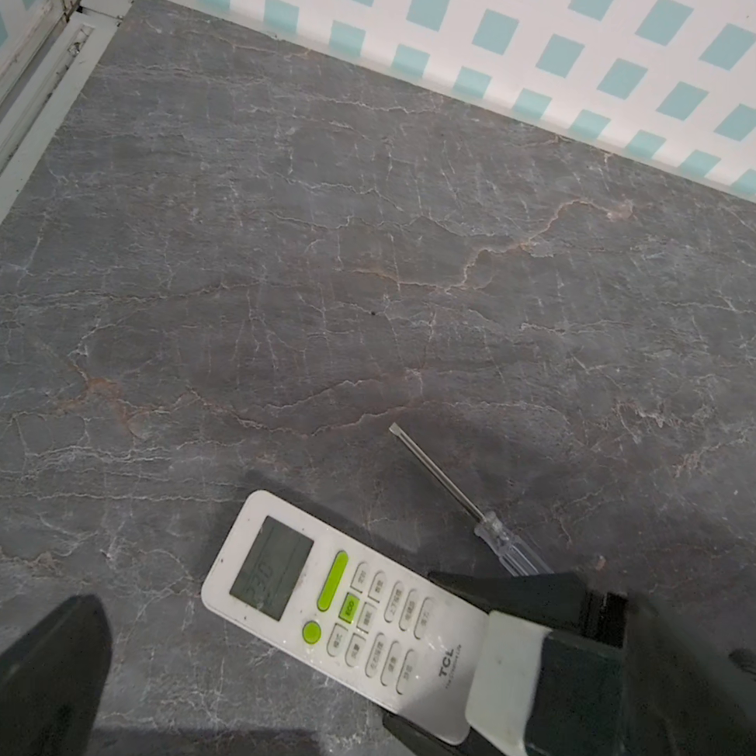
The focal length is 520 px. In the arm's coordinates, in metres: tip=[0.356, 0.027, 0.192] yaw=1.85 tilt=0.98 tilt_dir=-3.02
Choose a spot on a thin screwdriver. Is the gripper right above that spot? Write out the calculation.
Thin screwdriver: at (517, 554)
Going straight down, the gripper lands at: (268, 637)
Error right in the image ≈ 0.135 m
Error up in the image ≈ 0.037 m
Image right, in the arm's axes = (cos(yaw), sin(yaw)) = (cos(1.85), sin(1.85)) = (-0.276, 0.961)
Image up, in the arm's axes = (-sin(yaw), cos(yaw)) = (-0.961, -0.276)
Move = error right × image right + error up × image up = 0.135 × (-0.276, 0.961) + 0.037 × (-0.961, -0.276) = (-0.073, 0.120) m
Target = tip + move = (0.356, 0.027) + (-0.073, 0.120) = (0.283, 0.147) m
Length of the move = √((-0.073)² + 0.120²) = 0.140 m
Lined up (within 0.02 m)? 0.140 ≥ 0.02, so no
